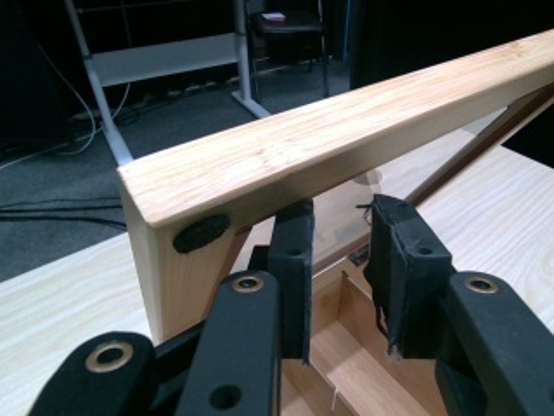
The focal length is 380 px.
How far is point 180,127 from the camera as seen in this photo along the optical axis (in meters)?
2.084

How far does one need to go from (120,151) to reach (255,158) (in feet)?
6.022

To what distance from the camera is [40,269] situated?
0.429 m

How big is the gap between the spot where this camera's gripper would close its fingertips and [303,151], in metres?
0.038

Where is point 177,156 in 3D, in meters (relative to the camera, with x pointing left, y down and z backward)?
(0.020, -0.010, -0.079)

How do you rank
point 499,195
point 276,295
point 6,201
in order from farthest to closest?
point 6,201 → point 499,195 → point 276,295

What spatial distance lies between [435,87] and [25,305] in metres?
0.430

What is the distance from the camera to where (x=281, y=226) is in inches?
3.43

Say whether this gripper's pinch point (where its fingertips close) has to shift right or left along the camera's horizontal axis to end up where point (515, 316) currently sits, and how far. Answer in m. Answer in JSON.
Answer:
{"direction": "right", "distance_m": 0.019}

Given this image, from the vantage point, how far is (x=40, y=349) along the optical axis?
352mm

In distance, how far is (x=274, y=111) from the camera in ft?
7.365

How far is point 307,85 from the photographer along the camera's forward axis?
2549 millimetres

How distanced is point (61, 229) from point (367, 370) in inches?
56.67

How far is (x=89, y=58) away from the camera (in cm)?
170.7

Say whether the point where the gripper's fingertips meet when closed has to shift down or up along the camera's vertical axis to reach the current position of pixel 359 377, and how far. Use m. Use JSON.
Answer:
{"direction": "down", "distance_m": 0.135}

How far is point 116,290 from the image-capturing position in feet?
1.316

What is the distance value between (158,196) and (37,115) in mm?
1981

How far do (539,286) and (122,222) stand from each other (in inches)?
55.32

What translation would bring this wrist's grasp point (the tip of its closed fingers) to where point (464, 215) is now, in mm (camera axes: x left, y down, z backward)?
(-227, 3, -360)

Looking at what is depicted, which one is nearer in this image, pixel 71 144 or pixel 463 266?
pixel 463 266

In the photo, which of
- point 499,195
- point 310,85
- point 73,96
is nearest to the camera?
point 499,195

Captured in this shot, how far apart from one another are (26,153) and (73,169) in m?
0.312

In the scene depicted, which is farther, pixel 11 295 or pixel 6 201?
pixel 6 201

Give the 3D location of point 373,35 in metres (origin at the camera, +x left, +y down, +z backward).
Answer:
(-0.401, -0.717, -1.531)

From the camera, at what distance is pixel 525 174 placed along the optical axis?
0.544 m

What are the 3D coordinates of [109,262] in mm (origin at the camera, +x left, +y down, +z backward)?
(184, 60, -432)

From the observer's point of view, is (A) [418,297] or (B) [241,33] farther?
(B) [241,33]
